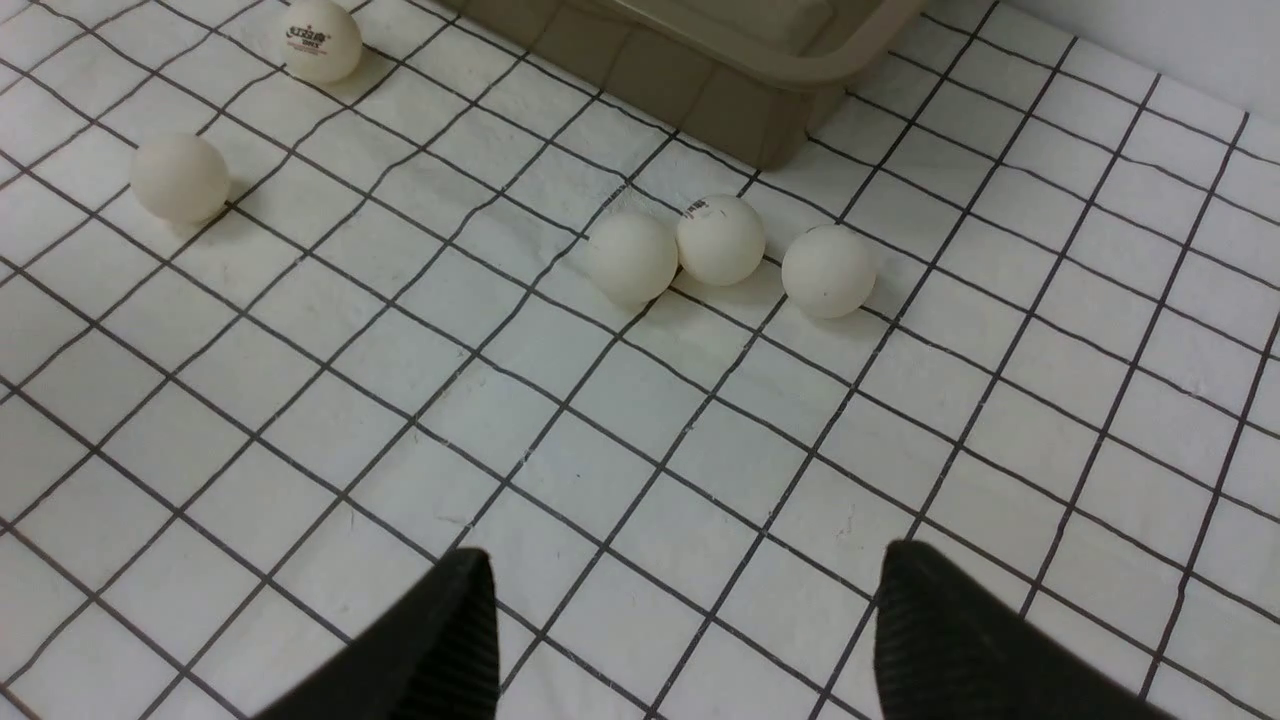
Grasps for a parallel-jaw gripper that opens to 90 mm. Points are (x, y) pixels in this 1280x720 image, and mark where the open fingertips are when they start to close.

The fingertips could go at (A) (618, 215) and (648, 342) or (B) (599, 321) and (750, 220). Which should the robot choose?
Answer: A

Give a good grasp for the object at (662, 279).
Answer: [[577, 292], [767, 244]]

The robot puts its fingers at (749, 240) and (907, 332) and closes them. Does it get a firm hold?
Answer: No

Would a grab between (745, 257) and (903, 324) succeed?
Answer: No

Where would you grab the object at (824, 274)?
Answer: [[762, 341], [896, 258]]

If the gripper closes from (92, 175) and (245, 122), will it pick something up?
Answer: No

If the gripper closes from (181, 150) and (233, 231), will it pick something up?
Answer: Yes

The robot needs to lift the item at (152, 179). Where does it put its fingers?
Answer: [[109, 223], [267, 165]]

